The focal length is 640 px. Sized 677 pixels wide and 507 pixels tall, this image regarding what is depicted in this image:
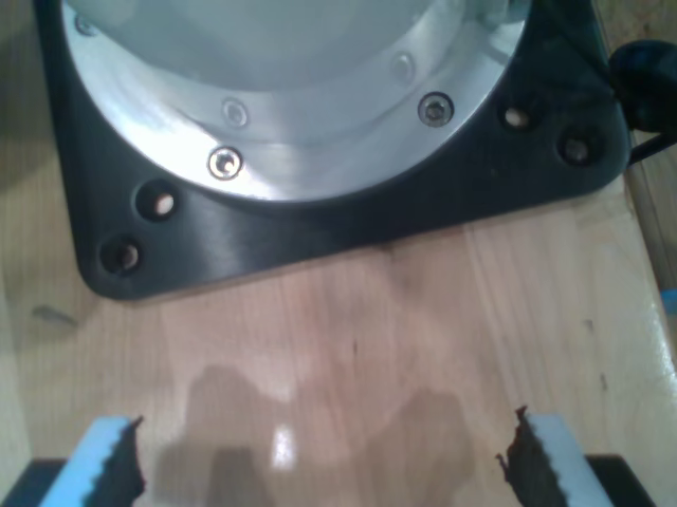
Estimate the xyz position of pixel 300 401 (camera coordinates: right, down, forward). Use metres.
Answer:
(-0.010, 0.037, 0.168)

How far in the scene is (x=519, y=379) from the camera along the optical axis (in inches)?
6.48

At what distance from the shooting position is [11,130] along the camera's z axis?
7.28 inches

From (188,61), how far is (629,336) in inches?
4.97

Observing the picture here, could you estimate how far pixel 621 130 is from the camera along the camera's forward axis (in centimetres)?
16.5

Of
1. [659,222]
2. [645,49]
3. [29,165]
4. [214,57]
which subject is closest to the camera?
[214,57]

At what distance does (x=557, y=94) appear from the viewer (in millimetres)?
168

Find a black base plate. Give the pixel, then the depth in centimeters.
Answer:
(318, 226), 15.9 centimeters

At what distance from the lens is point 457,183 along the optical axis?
16.6cm

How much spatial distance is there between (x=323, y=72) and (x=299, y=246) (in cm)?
7.1

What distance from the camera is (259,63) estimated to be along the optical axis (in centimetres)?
9.7

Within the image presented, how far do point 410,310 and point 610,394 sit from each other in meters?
0.054

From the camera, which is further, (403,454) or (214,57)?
(403,454)

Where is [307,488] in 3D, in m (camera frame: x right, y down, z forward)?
(-0.008, 0.059, 0.166)

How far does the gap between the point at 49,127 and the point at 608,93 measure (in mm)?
152

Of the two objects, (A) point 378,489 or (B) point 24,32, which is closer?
(A) point 378,489

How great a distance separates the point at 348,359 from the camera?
168 mm

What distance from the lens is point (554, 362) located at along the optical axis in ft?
0.540
